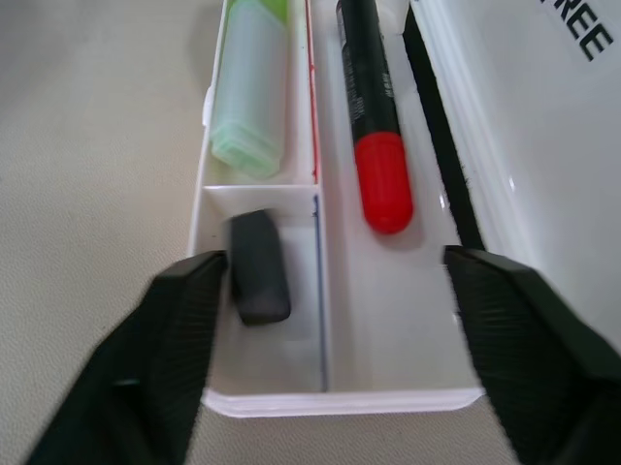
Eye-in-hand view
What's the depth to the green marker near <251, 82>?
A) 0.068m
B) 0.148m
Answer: B) 0.148m
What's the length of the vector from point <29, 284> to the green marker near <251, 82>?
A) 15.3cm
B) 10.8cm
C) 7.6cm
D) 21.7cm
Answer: B) 10.8cm
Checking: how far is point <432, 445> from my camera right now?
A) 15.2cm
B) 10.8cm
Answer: B) 10.8cm
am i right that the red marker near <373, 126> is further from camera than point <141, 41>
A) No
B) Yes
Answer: A) No
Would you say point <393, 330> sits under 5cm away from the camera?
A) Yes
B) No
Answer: B) No
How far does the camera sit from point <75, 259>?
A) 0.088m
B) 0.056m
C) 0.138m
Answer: C) 0.138m
